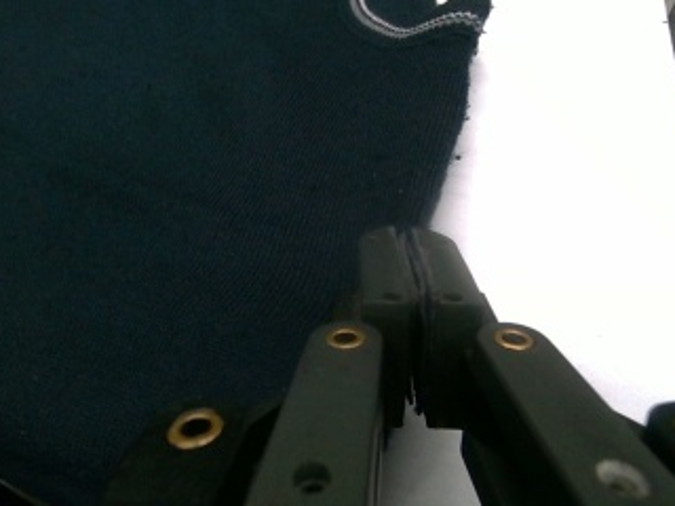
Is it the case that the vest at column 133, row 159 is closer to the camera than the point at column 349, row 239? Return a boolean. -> False
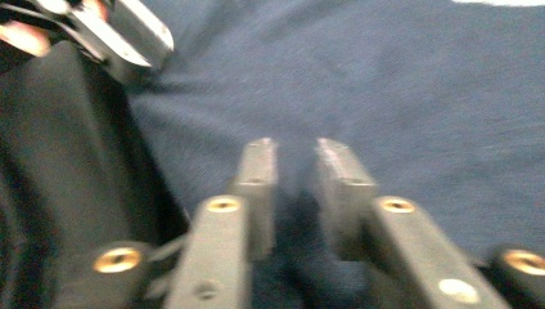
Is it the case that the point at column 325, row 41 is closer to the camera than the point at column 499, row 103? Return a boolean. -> False
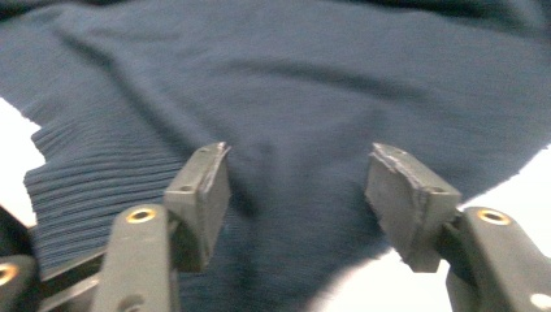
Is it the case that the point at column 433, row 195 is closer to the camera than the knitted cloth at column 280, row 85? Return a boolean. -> True
